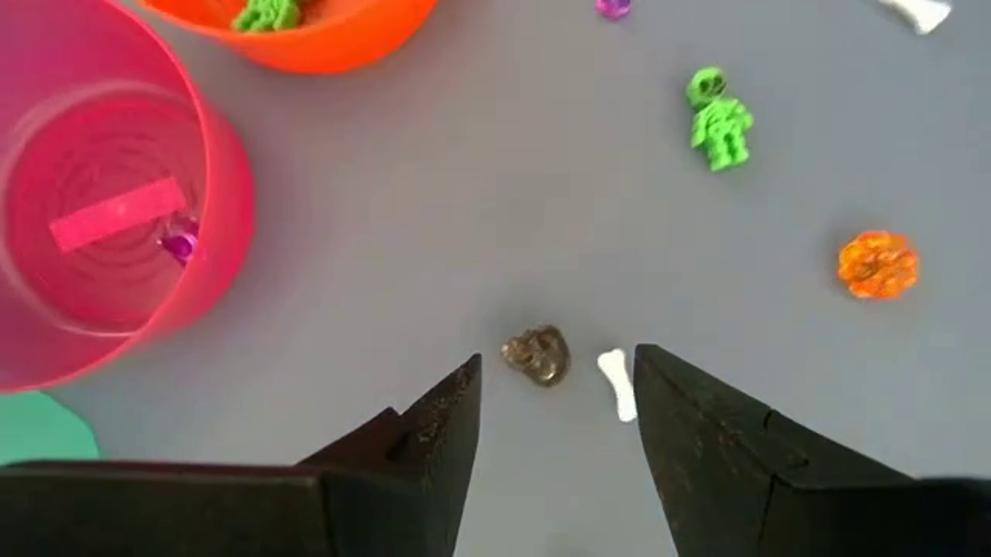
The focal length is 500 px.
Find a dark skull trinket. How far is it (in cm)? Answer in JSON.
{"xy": [539, 356], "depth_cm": 16.9}
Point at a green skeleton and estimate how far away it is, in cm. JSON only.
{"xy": [717, 119], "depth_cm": 17.2}
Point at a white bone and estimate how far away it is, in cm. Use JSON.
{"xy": [618, 384], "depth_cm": 17.6}
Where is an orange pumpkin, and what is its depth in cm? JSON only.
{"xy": [877, 265], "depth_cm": 17.1}
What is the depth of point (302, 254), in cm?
18.1
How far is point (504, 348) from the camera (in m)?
0.17
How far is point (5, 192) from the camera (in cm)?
17.7
